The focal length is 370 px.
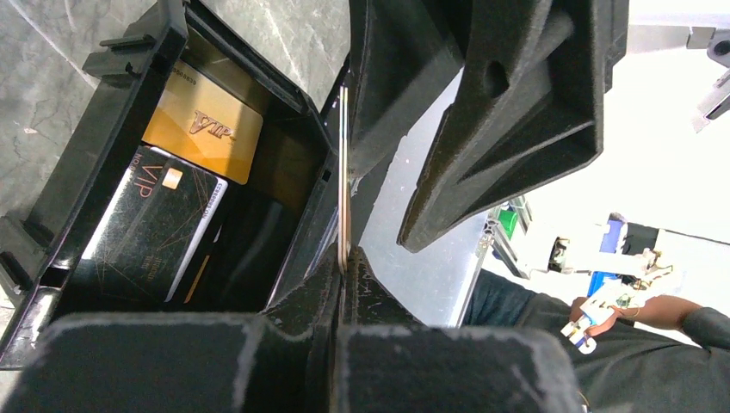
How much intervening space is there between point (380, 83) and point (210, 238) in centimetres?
16.1

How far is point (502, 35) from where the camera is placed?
86 mm

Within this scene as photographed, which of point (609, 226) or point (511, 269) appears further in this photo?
point (609, 226)

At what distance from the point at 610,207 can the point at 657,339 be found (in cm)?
144.3

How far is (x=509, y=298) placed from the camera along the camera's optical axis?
1.057 metres

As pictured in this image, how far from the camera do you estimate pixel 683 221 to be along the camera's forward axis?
6.464ft

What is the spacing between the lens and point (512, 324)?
1014 mm

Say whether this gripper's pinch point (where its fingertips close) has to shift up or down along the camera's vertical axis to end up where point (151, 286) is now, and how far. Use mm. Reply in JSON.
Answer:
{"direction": "down", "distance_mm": 29}

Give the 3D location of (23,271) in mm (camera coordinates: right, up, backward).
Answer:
(-126, -23, -136)

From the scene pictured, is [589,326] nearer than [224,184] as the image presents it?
No

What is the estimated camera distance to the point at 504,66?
9.0 centimetres

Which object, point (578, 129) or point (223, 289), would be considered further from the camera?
point (223, 289)

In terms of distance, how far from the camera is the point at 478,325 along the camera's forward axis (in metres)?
1.041

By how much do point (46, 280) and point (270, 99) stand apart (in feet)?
0.507

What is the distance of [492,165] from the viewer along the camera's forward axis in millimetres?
127

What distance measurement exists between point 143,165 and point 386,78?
0.463ft

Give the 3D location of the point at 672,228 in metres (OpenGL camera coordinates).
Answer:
(1.791, -0.114, -2.131)

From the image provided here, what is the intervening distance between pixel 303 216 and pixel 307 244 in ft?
0.060

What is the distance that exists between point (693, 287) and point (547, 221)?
1.776 m

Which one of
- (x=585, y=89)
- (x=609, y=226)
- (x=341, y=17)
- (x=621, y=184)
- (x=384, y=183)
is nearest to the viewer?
(x=585, y=89)

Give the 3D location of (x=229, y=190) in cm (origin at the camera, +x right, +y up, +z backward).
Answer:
(-9.1, 1.2, -25.0)

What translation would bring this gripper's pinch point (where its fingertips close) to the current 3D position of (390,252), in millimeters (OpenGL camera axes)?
(39, -38, -321)

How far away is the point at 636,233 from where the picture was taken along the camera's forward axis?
2.240 m

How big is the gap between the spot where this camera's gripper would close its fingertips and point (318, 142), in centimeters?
11.3

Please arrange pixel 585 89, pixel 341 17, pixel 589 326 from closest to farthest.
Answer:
pixel 585 89, pixel 341 17, pixel 589 326

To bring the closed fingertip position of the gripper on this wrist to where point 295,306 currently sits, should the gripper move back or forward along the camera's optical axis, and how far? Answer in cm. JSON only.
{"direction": "back", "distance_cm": 6.5}

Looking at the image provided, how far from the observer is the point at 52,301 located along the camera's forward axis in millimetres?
134
